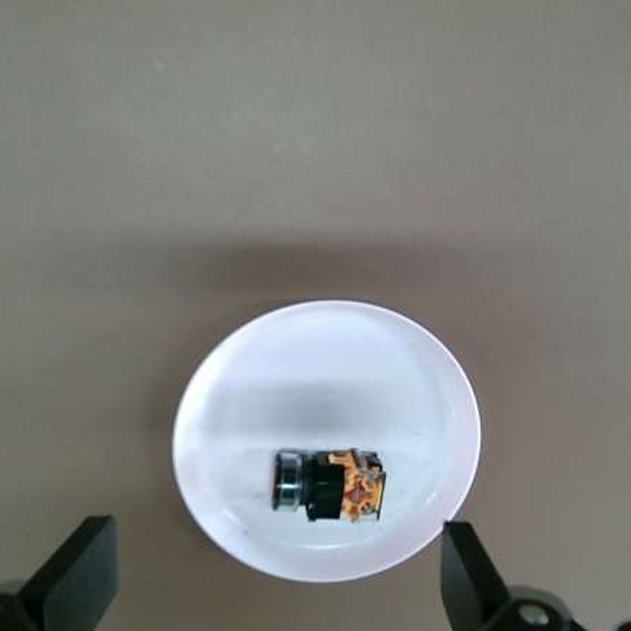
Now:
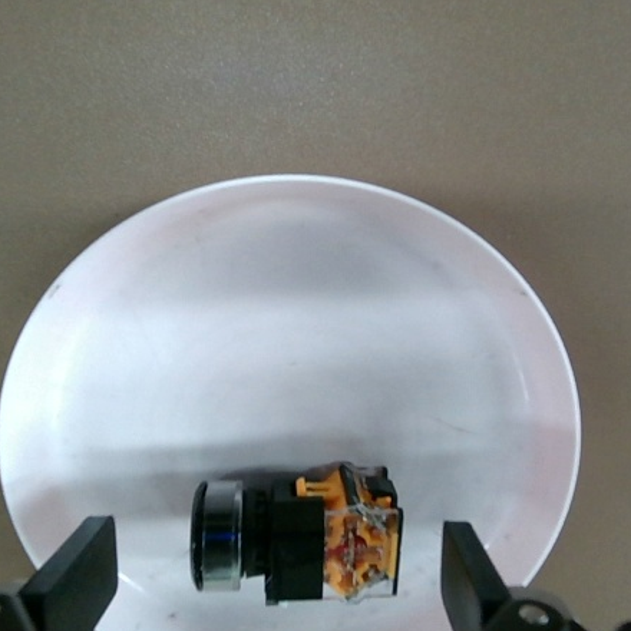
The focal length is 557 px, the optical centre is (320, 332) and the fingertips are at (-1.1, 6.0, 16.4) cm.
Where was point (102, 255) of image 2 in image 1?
[244, 333]
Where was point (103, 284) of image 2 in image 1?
[237, 345]
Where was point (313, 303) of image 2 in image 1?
[345, 361]
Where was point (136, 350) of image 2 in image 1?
[248, 379]
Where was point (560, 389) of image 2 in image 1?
[471, 418]
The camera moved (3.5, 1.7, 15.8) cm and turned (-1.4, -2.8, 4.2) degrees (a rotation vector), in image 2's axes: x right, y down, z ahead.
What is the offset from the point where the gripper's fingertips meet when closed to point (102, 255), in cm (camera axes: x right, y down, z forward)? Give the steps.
Same point in image 1: (244, 333)
Lens distortion: small
Corrected for the turn = (244, 333) rotated by (1.4, 2.8, -4.2) degrees = (271, 324)
Disparity in x = 271 - 102 = 169 px
Pixels from centre = 271 - 320 = -49 px
Depth = (focal length * move right - pixels from centre * move ahead) / disparity = (557 * 3.5 - (-49) * 15.8) / 169 = (1949.5 - (-774.2)) / 169 = 2723.7 / 169 = 16.1 cm
Right of the camera = (x - centre x) * depth / focal length = (102 - 320) * 16.1 / 557 = -6.3 cm
Down from the camera = (y - centre y) * depth / focal length = (255 - 332) * 16.1 / 557 = -2.2 cm
From the fingertips = (right, down, depth) - fingertips = (-6.3, -2.2, 16.1) - (-1.1, 6.0, 16.4) = (-5.2, -8.2, -0.3) cm
If I closed now, would that point be between the fingertips? no
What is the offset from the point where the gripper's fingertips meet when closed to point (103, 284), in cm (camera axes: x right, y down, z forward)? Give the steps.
Same point in image 1: (237, 345)
Lens distortion: small
Corrected for the turn = (237, 345) rotated by (1.4, 2.8, -4.2) degrees = (265, 336)
Disparity in x = 265 - 103 = 162 px
Pixels from centre = 265 - 320 = -55 px
Depth = (focal length * move right - pixels from centre * move ahead) / disparity = (557 * 3.5 - (-55) * 15.8) / 162 = (1949.5 - (-869)) / 162 = 2818.5 / 162 = 17.4 cm
Right of the camera = (x - centre x) * depth / focal length = (103 - 320) * 17.4 / 557 = -6.8 cm
Down from the camera = (y - centre y) * depth / focal length = (284 - 332) * 17.4 / 557 = -1.5 cm
From the fingertips = (right, down, depth) - fingertips = (-6.8, -1.5, 17.4) - (-1.1, 6.0, 16.4) = (-5.7, -7.5, 1.0) cm
If I closed now, would that point be between the fingertips? no
